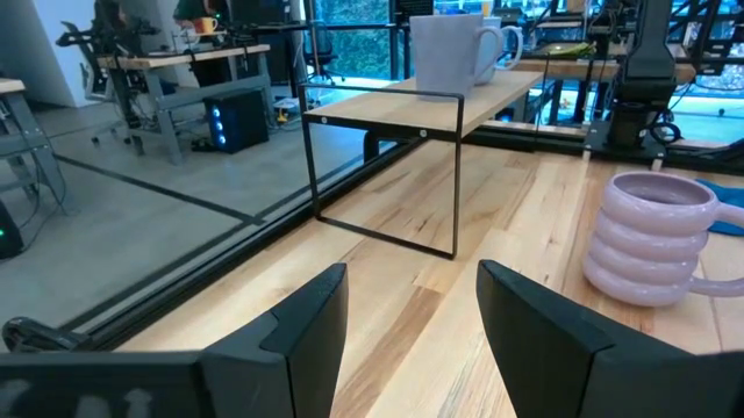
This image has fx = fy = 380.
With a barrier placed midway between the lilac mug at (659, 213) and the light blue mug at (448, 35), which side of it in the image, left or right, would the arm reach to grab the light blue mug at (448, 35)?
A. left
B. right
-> A. left
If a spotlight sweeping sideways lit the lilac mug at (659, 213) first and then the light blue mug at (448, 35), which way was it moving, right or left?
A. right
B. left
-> B. left
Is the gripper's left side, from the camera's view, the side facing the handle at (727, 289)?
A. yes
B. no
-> B. no
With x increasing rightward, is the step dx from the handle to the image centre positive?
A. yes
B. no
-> B. no
